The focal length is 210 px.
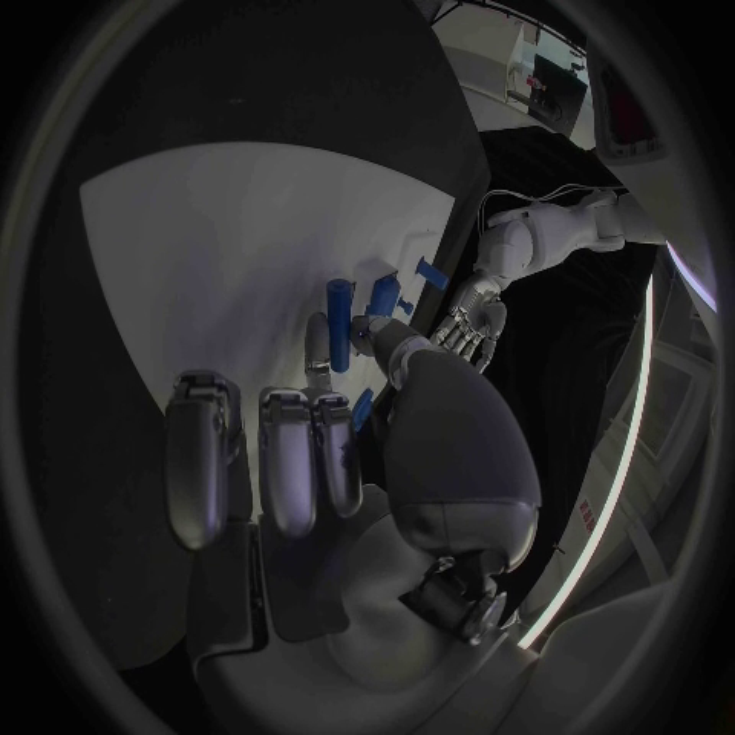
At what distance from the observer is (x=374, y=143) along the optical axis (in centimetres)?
9.9

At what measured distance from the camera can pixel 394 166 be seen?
12.5 centimetres

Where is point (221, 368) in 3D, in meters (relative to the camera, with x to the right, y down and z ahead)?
(-0.073, 0.000, 0.093)

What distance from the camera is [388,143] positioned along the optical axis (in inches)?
4.23

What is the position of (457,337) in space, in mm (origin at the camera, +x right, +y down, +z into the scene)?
(186, -47, 379)

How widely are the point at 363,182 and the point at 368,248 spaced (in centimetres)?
4.6

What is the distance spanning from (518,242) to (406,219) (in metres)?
0.29

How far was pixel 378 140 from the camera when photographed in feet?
0.33

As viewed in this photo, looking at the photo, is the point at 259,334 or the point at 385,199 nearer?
the point at 259,334

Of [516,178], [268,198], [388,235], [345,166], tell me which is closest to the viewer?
[268,198]

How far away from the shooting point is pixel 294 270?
0.11m

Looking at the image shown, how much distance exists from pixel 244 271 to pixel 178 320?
3.4 cm

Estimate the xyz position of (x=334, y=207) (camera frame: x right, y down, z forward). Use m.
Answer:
(-0.016, -0.074, 0.105)

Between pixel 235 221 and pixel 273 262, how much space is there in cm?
2.8

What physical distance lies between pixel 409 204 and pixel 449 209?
6.35 inches

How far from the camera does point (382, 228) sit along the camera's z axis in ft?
0.51

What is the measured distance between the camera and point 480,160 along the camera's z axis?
291mm

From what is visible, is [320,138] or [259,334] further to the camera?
[259,334]

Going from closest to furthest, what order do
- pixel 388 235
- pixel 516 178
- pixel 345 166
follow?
pixel 345 166, pixel 388 235, pixel 516 178

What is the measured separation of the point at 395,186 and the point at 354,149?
0.06 m

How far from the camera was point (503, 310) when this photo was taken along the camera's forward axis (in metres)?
0.33

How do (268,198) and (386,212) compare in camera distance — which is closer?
(268,198)

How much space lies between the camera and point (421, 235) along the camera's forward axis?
0.750 feet
